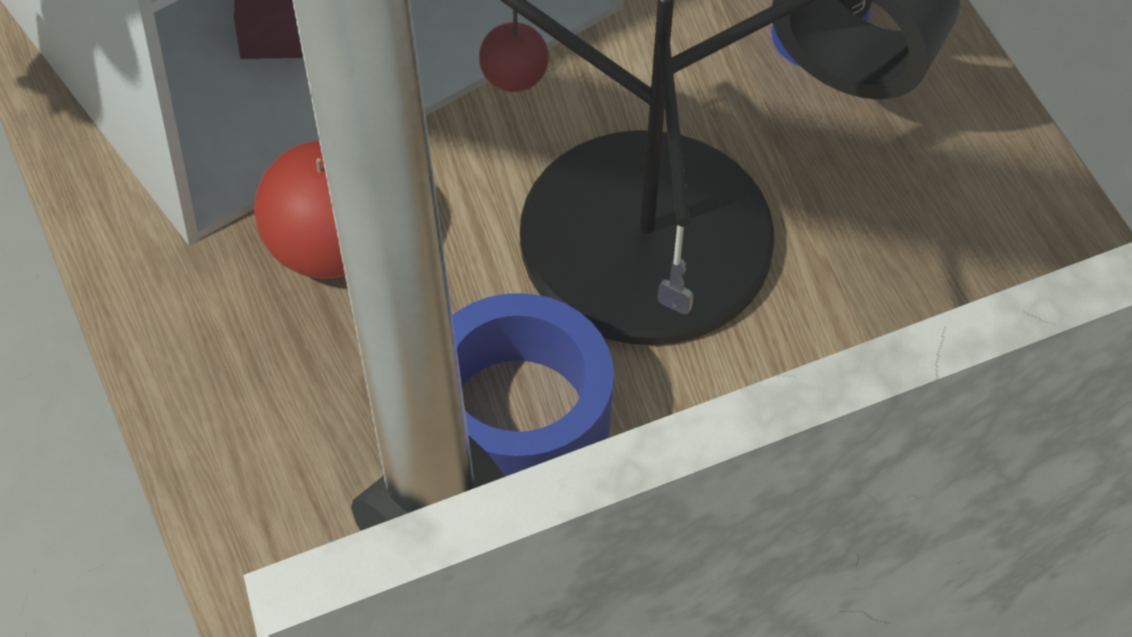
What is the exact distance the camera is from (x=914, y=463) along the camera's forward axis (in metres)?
0.715

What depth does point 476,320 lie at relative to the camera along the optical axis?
1284 millimetres

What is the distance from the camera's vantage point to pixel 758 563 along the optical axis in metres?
0.726

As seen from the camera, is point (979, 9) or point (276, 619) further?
point (979, 9)

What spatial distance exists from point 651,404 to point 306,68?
0.475 metres

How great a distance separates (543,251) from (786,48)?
191 millimetres

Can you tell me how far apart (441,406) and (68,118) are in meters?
0.475

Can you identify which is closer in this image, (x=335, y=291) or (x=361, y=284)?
(x=361, y=284)

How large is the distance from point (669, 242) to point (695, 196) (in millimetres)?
38

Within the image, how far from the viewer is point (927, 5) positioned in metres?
1.304

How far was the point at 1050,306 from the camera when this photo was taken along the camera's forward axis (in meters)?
0.688

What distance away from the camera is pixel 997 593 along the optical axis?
843mm

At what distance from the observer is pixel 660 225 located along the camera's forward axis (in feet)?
4.477

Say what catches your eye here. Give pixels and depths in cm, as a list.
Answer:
- key (676, 290): 119.5 cm

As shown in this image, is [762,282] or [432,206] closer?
[432,206]

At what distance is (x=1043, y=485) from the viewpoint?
2.545ft

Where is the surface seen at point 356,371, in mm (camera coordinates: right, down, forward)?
(-122, 31, 1321)

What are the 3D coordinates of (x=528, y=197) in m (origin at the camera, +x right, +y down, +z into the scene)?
(-0.023, -0.073, 1.376)
